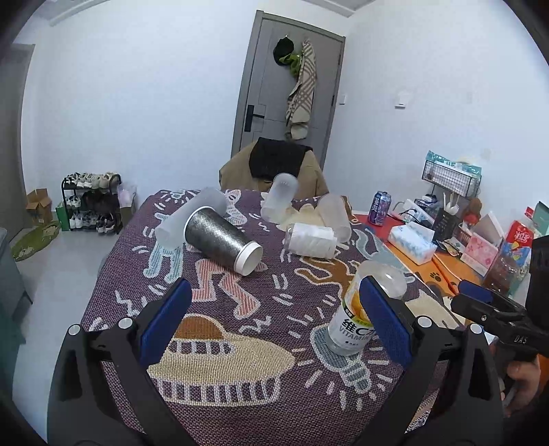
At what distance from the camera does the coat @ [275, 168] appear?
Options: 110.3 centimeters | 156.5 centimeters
110.3 centimeters

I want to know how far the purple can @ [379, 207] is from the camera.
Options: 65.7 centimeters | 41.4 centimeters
65.7 centimeters

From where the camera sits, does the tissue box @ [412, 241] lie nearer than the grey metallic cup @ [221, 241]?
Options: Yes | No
No

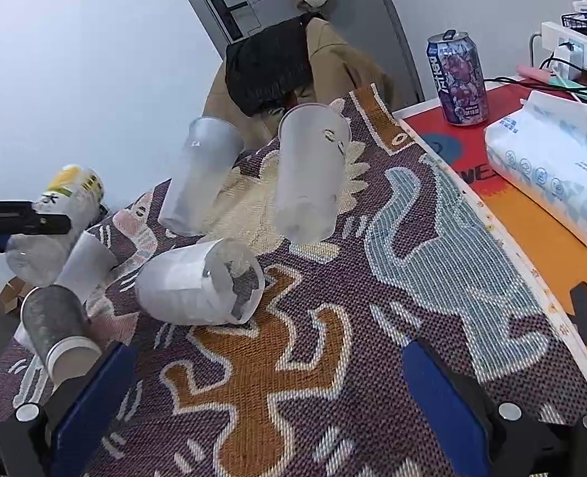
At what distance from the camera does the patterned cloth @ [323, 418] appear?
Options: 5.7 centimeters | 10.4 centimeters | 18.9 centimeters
18.9 centimeters

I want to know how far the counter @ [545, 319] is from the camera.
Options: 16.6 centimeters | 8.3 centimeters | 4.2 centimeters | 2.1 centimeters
16.6 centimeters

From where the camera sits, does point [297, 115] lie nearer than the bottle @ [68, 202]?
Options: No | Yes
No

